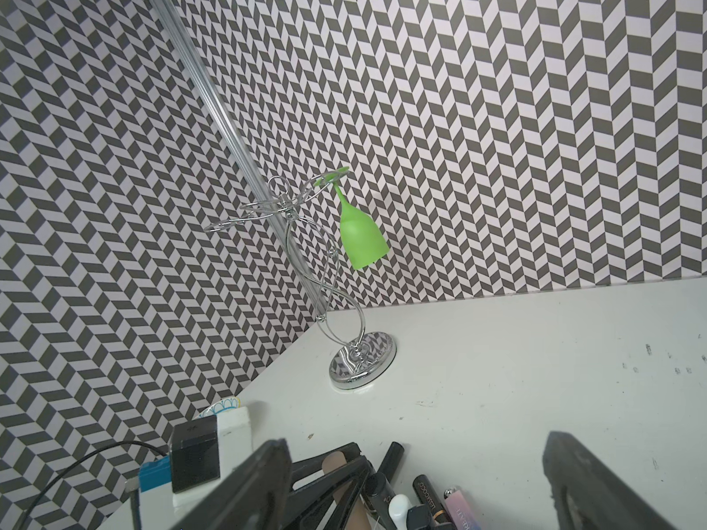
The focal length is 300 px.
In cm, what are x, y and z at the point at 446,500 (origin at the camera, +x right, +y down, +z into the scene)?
(9.9, 23.7, 29.6)

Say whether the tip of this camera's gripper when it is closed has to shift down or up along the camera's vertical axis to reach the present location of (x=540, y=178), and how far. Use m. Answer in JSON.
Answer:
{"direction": "up", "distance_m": 0.193}

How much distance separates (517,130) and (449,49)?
0.163m

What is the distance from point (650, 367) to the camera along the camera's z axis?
0.306 meters

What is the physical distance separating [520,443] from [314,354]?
1.644 ft

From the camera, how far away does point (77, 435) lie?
0.593 metres

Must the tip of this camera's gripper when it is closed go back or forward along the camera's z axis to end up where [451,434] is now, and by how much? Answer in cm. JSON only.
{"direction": "forward", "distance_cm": 27.0}

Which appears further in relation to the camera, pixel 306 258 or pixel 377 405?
pixel 306 258

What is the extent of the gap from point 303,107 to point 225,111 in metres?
0.259

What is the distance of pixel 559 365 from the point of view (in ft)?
1.218

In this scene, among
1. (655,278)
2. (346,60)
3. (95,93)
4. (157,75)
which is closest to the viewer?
(655,278)

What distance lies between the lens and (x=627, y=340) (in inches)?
13.86

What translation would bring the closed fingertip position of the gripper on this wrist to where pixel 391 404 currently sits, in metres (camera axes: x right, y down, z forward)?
(0.047, 0.153, 0.365)

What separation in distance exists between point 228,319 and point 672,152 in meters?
0.919

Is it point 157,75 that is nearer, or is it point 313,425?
point 313,425

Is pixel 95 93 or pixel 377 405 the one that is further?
pixel 95 93

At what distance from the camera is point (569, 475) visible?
0.219 feet

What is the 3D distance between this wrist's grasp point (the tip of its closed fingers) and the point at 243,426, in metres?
0.163

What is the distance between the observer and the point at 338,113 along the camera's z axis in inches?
24.92

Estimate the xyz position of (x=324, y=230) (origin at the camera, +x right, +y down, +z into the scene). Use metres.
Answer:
(-0.067, -0.083, 0.817)

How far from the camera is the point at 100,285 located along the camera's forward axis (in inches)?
25.23

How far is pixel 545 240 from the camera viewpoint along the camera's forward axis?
0.498 m

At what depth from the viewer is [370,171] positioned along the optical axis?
650mm

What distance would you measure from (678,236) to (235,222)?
0.905 m

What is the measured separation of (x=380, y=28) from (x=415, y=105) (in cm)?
12.4

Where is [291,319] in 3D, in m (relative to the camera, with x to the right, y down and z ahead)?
(-0.178, 0.158, 0.932)

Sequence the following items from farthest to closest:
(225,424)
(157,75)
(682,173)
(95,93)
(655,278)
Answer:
(157,75), (95,93), (655,278), (682,173), (225,424)
